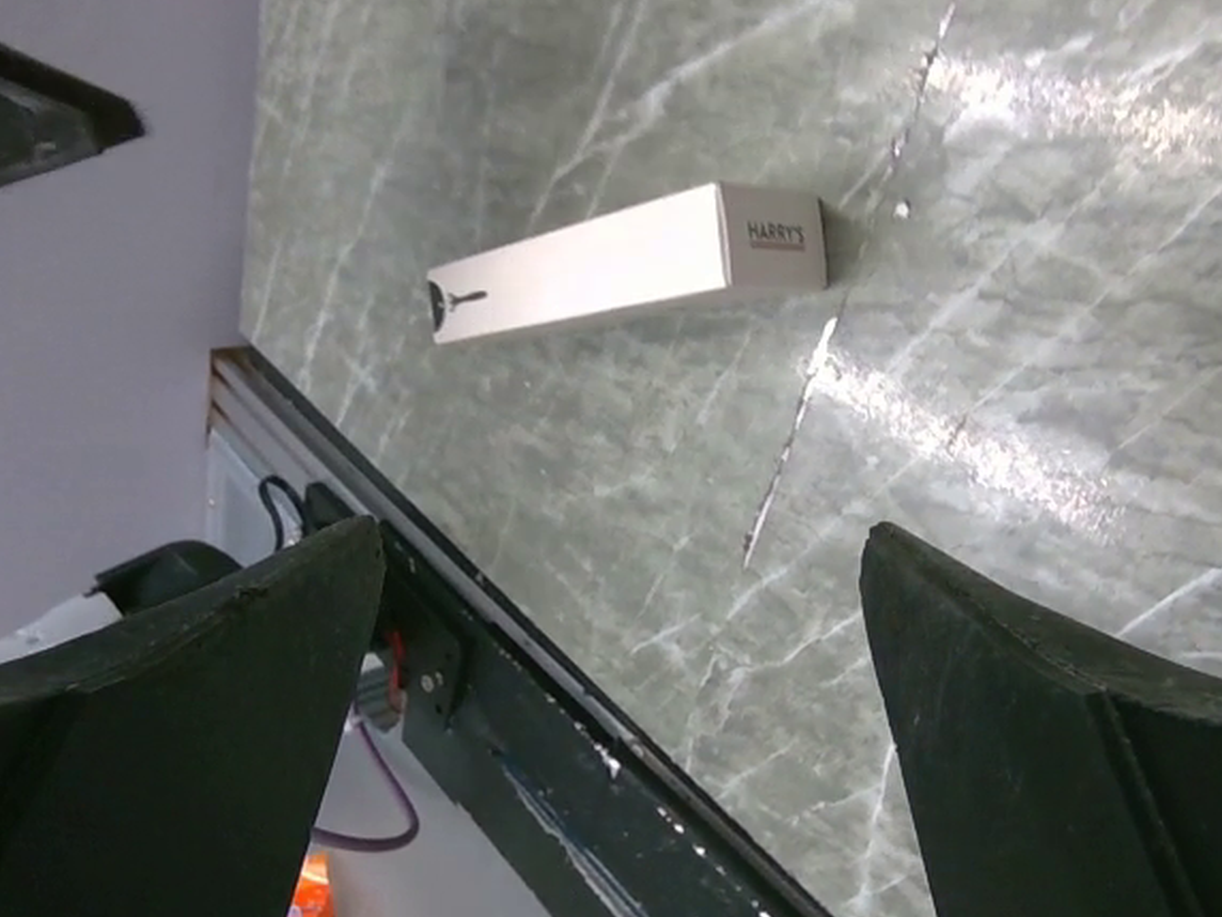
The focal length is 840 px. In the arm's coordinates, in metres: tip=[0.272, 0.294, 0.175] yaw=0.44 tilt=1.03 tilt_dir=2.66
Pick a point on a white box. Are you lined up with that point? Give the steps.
White box: pixel (710, 242)
Going straight down, the gripper lands at: (999, 454)
Error right in the image ≈ -0.066 m
Error up in the image ≈ 0.064 m
Image right, in the arm's axes = (cos(yaw), sin(yaw)) = (cos(0.44), sin(0.44)) = (0.905, 0.426)
Image up, in the arm's axes = (-sin(yaw), cos(yaw)) = (-0.426, 0.905)
Move = error right * image right + error up * image up = -0.066 * (0.905, 0.426) + 0.064 * (-0.426, 0.905) = (-0.087, 0.030) m
New position = tip + move = (0.272, 0.294) + (-0.087, 0.030) = (0.185, 0.324) m
Length of the move = sqrt((-0.087)^2 + 0.030^2) = 0.092 m
Lined up (within 0.02 m)? 0.092 >= 0.02, so no
